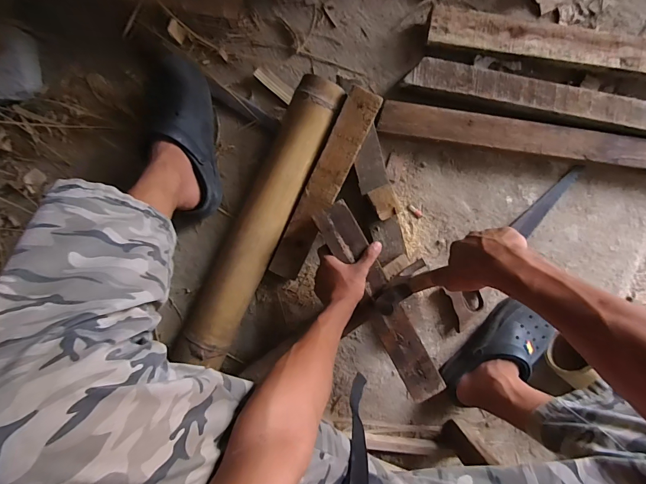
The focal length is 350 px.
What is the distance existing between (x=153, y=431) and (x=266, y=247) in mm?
398

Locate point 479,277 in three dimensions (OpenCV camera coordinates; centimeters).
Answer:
(17.9, 4.0, 40.0)

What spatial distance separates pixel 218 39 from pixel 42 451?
0.679m

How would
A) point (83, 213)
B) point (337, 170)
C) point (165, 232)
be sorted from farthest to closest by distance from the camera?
point (337, 170), point (165, 232), point (83, 213)

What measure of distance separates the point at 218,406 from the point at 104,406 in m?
0.117

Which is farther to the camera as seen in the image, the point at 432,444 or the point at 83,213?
the point at 432,444

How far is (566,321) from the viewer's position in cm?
30.7

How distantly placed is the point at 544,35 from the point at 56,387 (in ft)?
2.884

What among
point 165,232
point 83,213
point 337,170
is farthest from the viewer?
point 337,170

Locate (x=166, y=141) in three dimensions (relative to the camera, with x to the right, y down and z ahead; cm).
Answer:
(-24.8, -16.0, 55.1)

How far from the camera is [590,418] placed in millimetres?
481

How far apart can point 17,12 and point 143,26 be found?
207 millimetres

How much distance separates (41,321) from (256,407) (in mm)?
188

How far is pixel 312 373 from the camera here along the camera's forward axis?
385 mm

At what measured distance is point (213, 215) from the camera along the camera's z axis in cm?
66.6

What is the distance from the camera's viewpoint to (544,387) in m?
0.751

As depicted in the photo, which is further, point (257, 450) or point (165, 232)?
point (165, 232)

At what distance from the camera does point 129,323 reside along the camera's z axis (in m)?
0.307

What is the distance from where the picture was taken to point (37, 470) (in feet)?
0.660

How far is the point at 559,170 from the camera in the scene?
0.726m

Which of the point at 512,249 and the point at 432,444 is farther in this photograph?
the point at 432,444

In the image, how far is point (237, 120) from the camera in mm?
659

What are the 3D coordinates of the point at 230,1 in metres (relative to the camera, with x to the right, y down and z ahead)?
(-0.175, -0.455, 0.657)
